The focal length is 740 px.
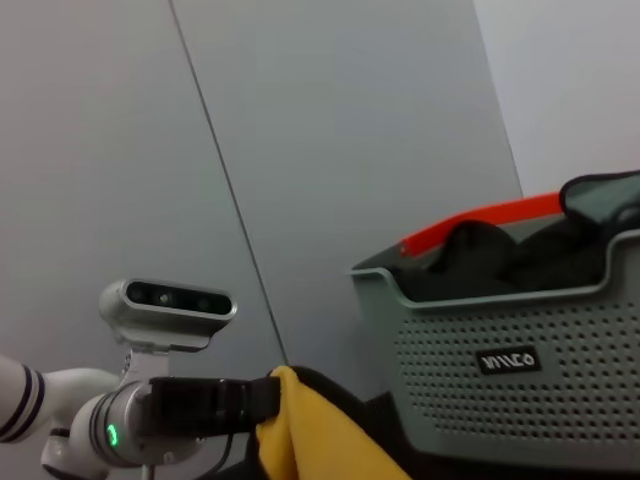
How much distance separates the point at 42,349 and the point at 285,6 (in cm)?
46.9

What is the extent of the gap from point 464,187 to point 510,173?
7.9 centimetres

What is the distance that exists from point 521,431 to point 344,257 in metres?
0.36

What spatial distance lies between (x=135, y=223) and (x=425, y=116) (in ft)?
1.28

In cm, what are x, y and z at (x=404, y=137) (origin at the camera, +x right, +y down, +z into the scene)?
(10.8, -13.1, 93.9)

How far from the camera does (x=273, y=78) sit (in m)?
0.87

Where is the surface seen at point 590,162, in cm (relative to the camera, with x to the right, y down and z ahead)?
(32.7, -9.4, 88.9)

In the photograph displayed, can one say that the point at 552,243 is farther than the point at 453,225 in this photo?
No

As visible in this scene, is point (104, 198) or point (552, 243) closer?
point (552, 243)

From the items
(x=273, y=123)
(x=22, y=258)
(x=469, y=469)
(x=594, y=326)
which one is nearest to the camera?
(x=594, y=326)

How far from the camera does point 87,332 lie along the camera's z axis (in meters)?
0.79

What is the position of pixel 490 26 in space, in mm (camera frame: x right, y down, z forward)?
(225, -283, 972)

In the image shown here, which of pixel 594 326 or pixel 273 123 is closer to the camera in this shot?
pixel 594 326

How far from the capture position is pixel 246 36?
0.86 meters

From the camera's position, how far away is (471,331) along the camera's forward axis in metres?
0.61

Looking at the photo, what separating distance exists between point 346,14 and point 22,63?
1.236 ft

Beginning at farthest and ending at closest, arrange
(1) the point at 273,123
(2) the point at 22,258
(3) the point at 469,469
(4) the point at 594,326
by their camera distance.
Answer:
(1) the point at 273,123 > (2) the point at 22,258 > (3) the point at 469,469 > (4) the point at 594,326

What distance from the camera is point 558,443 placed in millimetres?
584

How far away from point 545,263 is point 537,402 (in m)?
0.12

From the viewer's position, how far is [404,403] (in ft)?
2.29

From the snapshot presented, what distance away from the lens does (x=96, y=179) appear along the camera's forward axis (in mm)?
794

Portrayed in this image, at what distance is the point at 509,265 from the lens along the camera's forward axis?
0.66m

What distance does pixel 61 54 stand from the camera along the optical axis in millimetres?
779
